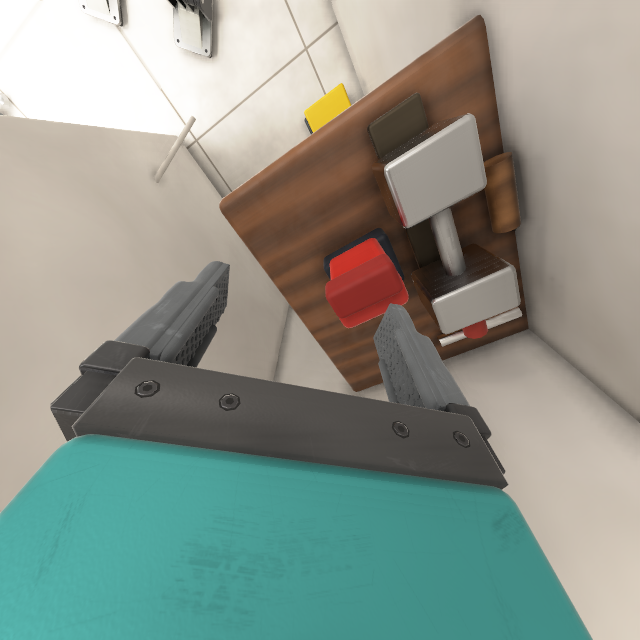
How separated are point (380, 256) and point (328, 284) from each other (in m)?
0.055

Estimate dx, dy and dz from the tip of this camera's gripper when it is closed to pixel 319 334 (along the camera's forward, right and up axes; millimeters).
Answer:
(373, 6, -40)

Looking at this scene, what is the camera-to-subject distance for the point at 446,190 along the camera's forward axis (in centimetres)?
28.7

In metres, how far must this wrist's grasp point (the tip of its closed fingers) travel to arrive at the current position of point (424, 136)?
0.267

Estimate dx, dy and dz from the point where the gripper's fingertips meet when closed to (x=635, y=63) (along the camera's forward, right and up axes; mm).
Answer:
(27, 232, 174)

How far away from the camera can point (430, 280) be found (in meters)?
0.385

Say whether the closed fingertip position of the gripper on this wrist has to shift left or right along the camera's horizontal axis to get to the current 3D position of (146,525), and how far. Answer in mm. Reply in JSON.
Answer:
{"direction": "left", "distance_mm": 19}

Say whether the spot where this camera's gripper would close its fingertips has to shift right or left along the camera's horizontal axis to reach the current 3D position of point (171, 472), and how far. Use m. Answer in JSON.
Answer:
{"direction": "left", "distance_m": 0.019}

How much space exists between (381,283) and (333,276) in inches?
3.57

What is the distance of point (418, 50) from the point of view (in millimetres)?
438

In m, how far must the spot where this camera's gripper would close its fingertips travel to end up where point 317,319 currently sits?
0.353

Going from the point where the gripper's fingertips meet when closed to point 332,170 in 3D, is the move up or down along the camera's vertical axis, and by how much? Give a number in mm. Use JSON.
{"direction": "up", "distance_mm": 206}

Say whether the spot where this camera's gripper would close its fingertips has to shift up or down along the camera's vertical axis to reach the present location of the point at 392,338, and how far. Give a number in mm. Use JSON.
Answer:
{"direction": "down", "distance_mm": 20}

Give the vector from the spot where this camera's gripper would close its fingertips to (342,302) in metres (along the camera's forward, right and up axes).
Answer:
(0.082, 0.028, 0.007)

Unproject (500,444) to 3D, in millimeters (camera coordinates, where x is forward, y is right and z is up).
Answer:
(398, 285, -197)

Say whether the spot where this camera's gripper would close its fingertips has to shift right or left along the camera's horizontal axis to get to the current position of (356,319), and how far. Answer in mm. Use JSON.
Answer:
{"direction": "right", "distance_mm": 44}

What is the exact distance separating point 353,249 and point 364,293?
0.417ft

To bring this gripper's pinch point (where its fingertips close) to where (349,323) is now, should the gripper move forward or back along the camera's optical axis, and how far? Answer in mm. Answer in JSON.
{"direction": "forward", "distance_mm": 103}

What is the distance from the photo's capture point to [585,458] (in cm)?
33.9

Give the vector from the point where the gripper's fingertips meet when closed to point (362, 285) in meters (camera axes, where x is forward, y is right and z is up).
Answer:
(0.072, 0.045, 0.021)
